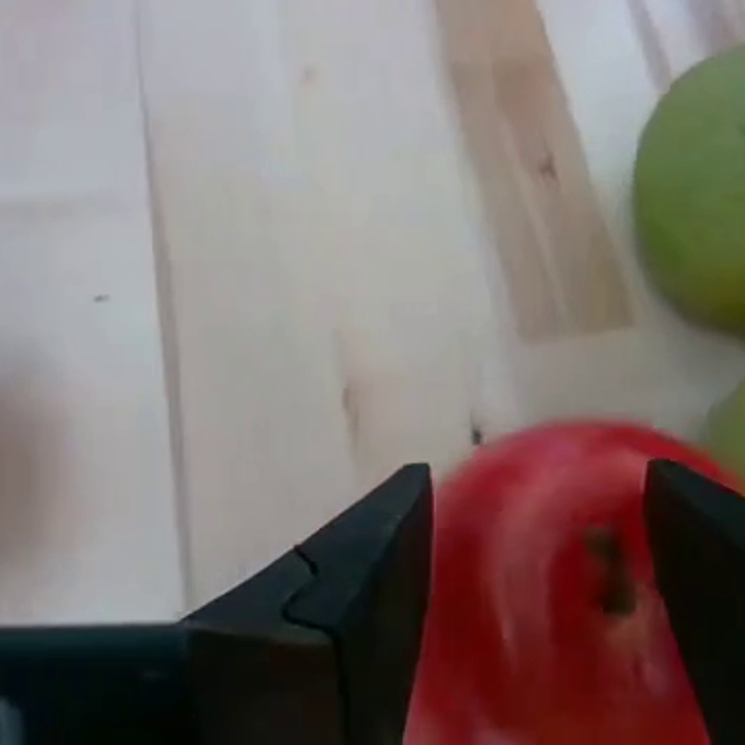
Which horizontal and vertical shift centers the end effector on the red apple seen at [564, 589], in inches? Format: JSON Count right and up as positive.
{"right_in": 0.2, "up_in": -0.6}
